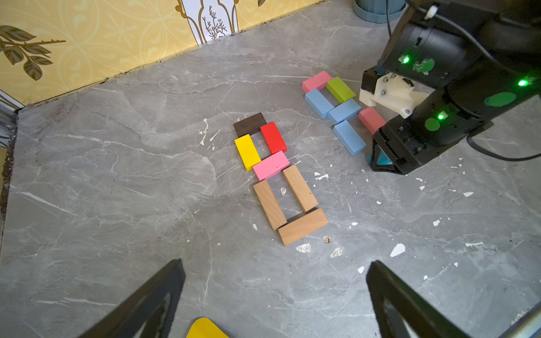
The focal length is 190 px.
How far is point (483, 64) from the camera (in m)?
0.156
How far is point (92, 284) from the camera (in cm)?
27.8
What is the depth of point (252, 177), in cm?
33.5
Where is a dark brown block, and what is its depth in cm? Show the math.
Location: (249, 124)
Opposite edges: (235, 131), (265, 119)
Apparent size = sqrt((265 - 235)^2 + (131 - 119)^2) = 32 px
Physical size ≈ 6.1 cm
Distance from the camera = focal length * physical size / apparent size = 190 * 6.1 / 32 = 36.2 cm
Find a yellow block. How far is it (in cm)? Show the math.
Location: (247, 152)
Opposite edges: (241, 137), (254, 165)
Apparent size = sqrt((254 - 241)^2 + (165 - 137)^2) = 31 px
Physical size ≈ 5.8 cm
Distance from the camera = focal length * physical size / apparent size = 190 * 5.8 / 31 = 35.5 cm
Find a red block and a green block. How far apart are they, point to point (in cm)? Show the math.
Red block: pixel (272, 137), depth ≈ 34.9 cm
Green block: pixel (340, 89), depth ≈ 38.3 cm
Offset in the image plane ≈ 16.7 cm
Depth offset = 38.3 - 34.9 = 3.4 cm
Straight-line distance = sqrt(offset in the image plane^2 + depth offset^2) = sqrt(16.7^2 + 3.4^2) = 17.0 cm
